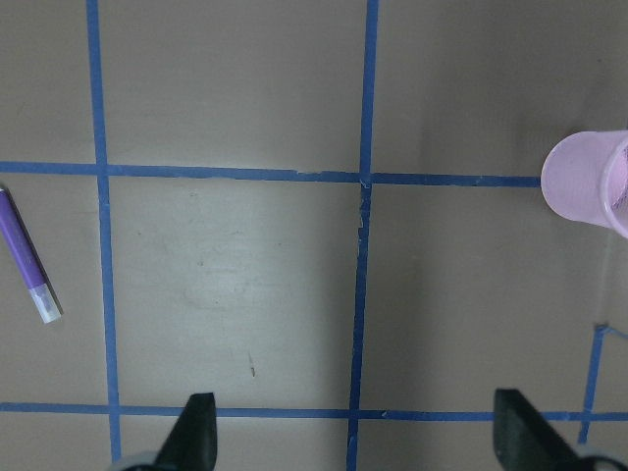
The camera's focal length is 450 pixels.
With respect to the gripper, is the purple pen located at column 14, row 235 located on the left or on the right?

left

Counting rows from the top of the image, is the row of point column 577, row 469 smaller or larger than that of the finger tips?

larger

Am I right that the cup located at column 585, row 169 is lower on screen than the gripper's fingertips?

no

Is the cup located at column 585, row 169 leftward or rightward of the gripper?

right

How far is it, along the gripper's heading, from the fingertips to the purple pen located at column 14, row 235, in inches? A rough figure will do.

about 10 in

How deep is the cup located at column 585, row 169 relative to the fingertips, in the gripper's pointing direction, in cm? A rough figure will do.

about 20 cm

